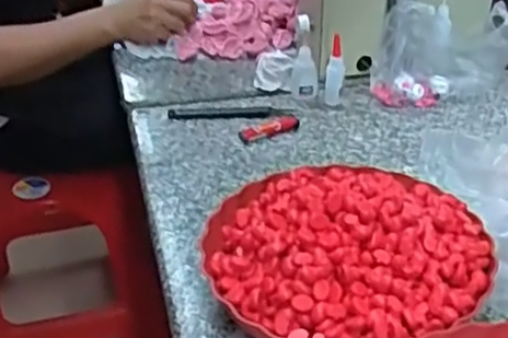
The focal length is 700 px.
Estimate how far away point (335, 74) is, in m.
0.87
